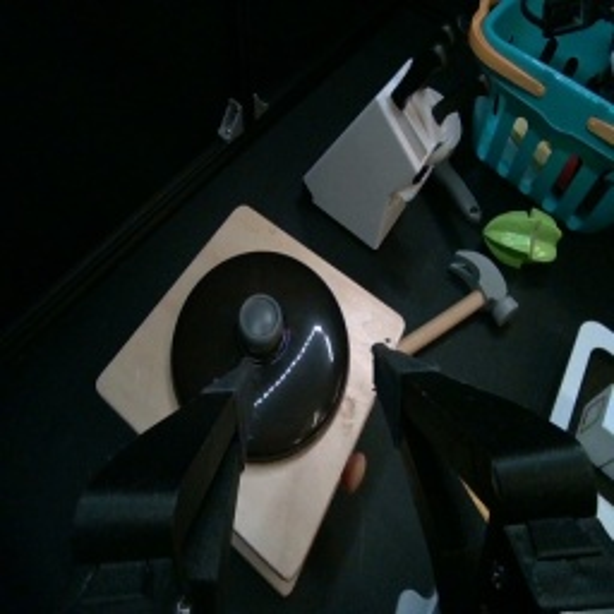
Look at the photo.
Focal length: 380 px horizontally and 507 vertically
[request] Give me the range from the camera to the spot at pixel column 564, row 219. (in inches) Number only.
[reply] 18.3
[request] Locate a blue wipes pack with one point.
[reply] Not in the image
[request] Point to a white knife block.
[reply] column 384, row 152
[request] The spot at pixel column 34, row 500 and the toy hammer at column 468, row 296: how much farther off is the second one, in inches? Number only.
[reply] 3.1
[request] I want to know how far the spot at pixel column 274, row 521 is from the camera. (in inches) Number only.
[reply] 9.8
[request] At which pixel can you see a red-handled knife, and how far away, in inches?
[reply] Not in view
